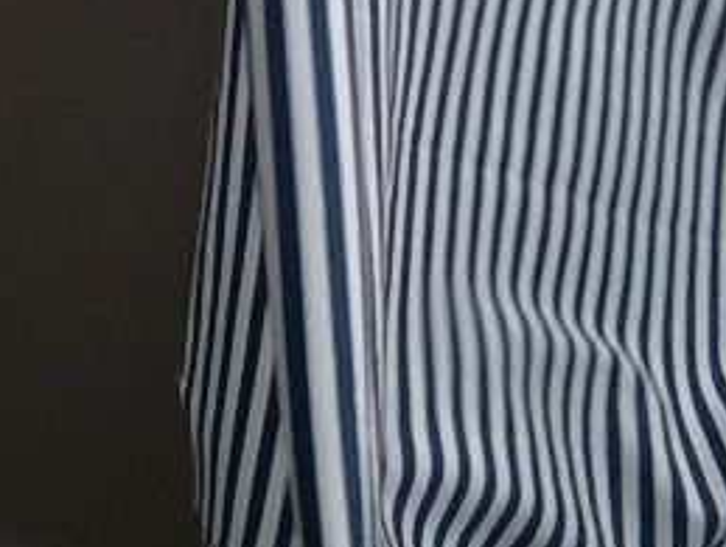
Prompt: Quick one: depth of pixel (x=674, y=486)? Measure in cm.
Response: ~21.7 cm.

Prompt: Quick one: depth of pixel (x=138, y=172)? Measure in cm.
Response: ~21.0 cm.

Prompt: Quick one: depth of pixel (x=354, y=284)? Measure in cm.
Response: ~14.5 cm.

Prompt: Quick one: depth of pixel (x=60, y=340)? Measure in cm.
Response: ~20.2 cm.

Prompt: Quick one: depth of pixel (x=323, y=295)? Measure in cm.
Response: ~14.4 cm.

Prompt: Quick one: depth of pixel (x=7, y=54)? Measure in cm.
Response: ~20.0 cm.

